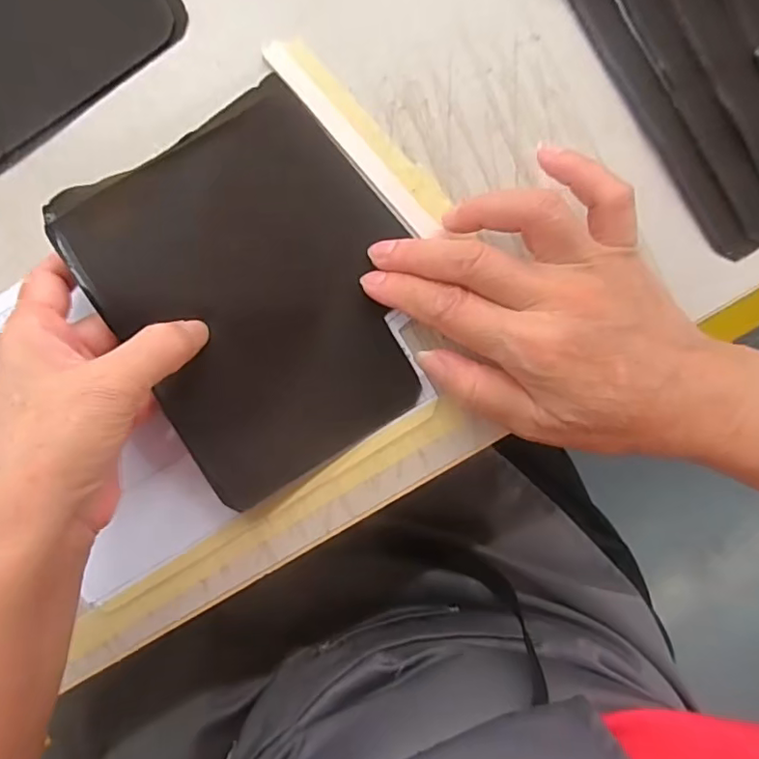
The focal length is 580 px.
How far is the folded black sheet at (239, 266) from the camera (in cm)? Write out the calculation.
Edges: (169, 147), (358, 442)
True span ≈ 17.2 cm
Span in pixels = √((358 - 169)² + (442 - 147)²) = 350 px
Depth = focal length · true span / span in pixels = 580 · 17.2 / 350 = 28.5 cm
